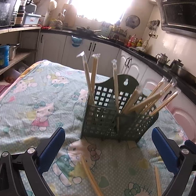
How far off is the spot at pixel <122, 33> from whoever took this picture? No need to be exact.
175 cm
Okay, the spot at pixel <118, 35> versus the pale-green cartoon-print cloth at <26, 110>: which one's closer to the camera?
the pale-green cartoon-print cloth at <26, 110>
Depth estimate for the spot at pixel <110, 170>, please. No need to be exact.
20 cm
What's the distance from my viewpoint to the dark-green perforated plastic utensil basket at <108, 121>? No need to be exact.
23 cm
